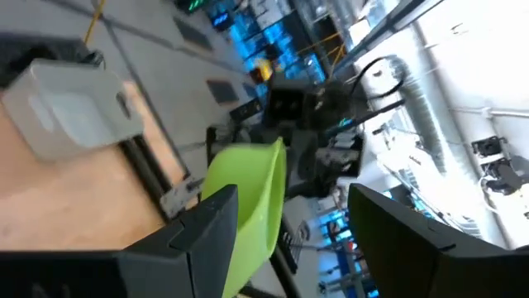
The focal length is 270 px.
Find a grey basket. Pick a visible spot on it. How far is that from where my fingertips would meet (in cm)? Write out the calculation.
Where the fingertips would meet: at (291, 198), depth ≈ 11.0 cm
Grey basket: at (71, 112), depth ≈ 50.0 cm
Ahead = object depth - fingertip depth = 50.0 - 11.0 = 39.0 cm
Right of the fingertips ≈ -37.8 cm
Down from the fingertips ≈ -9.3 cm
Total distance = √(ahead² + right² + down²) = √(39.0² + (-37.8)² + (-9.3)²) = 55.1 cm
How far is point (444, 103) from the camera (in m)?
3.576
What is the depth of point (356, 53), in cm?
418.2
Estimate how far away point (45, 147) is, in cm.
39.9
